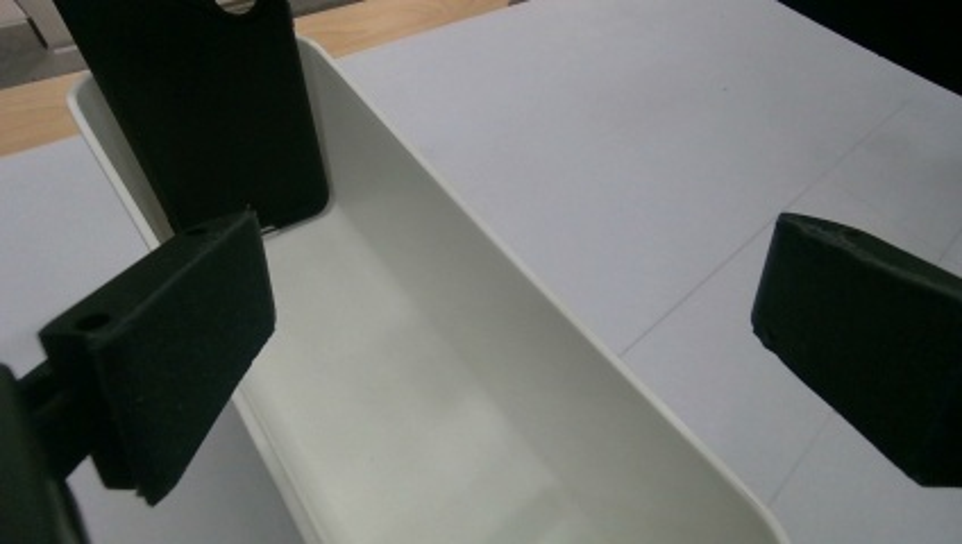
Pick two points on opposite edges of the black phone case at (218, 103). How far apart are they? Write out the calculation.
True span ≈ 7.5 cm
Edges: (121, 124), (303, 85)
Span in the image = √((303 - 121)² + (124 - 85)²) = 186 px
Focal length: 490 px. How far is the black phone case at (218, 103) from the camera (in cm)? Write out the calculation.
Depth = focal length · true span / span in the image = 490 · 7.5 / 186 = 19.8 cm
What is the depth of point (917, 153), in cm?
41.3
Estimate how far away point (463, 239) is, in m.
0.185
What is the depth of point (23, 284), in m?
0.231
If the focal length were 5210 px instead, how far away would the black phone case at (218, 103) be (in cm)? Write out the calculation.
Depth = focal length · true span / span in the image = 5210 · 7.5 / 186 = 210.1 cm
